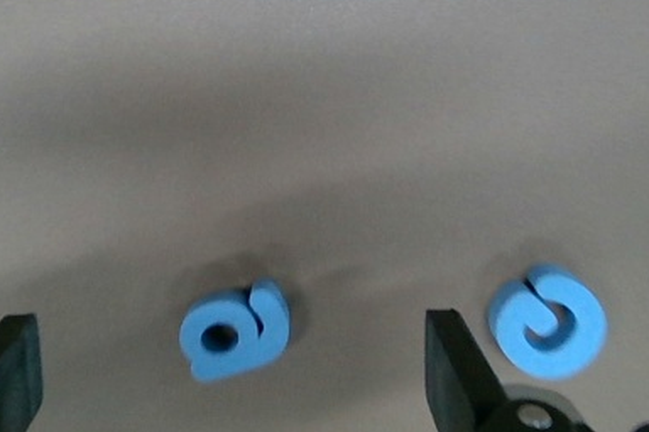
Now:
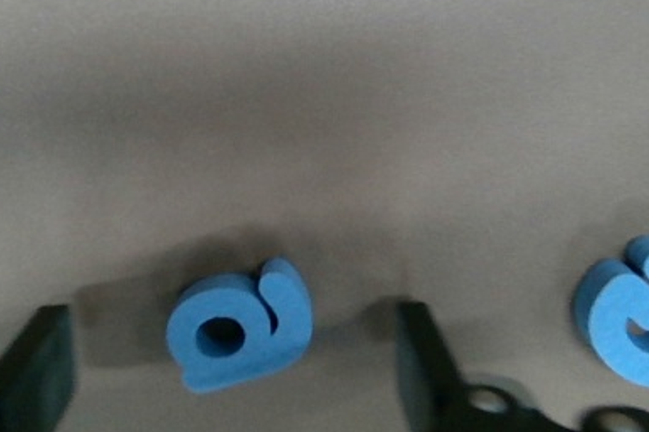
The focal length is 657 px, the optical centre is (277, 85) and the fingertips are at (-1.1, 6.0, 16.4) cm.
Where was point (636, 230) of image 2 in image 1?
[533, 258]
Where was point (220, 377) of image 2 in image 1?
[220, 368]
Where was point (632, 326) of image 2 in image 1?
[529, 331]
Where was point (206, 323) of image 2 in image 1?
[209, 328]
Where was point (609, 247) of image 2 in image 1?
[513, 271]
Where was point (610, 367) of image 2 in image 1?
[512, 361]
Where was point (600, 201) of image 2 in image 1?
[508, 236]
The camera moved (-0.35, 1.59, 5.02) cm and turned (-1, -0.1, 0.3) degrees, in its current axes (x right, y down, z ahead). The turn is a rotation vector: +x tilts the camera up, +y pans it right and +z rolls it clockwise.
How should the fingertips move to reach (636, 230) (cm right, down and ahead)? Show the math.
Match in image 1: (533, 258)
Lens distortion: small
Without the rotation = (533, 258) rotated by (1, 0.1, -0.3) degrees = (534, 245)
Shift in x = 534 - 636 = -102 px
Pixels from centre = 534 - 277 = 257 px
Depth = (focal length * move right - pixels from centre * move ahead) / shift = (657 * (-0.35) - 257 * 5.02) / (-102) = (-229.95 - 1290.14) / (-102) = -1520.09 / (-102) = 14.9 cm
Right of the camera = (x - centre x) * depth / focal length = (636 - 277) * 14.9 / 657 = 8.1 cm
Down from the camera = (y - centre y) * depth / focal length = (230 - 85) * 14.9 / 657 = 3.3 cm
Offset = (right, down, depth) - fingertips = (8.1, 3.3, 14.9) - (-1.1, 6.0, 16.4) = (9.2, -2.7, -1.5) cm
Would closing now pinch that exact spot? no
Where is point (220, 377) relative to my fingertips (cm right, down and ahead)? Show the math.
Match in image 1: (220, 368)
Lens distortion: small
Without the rotation = (220, 368) rotated by (1, 0.1, -0.3) degrees = (223, 355)
Shift in y = 355 - 377 = -22 px
Pixels from centre = 355 - 85 = 270 px
Depth = (focal length * move down - pixels from centre * move ahead) / shift = (657 * 1.59 - 270 * 5.02) / (-22) = (1044.63 - 1355.4) / (-22) = -310.77 / (-22) = 14.1 cm
Right of the camera = (x - centre x) * depth / focal length = (220 - 277) * 14.1 / 657 = -1.2 cm
Down from the camera = (y - centre y) * depth / focal length = (377 - 85) * 14.1 / 657 = 6.3 cm
Offset = (right, down, depth) - fingertips = (-1.2, 6.3, 14.1) - (-1.1, 6.0, 16.4) = (-0.1, 0.3, -2.3) cm
Would closing now pinch that exact spot? yes
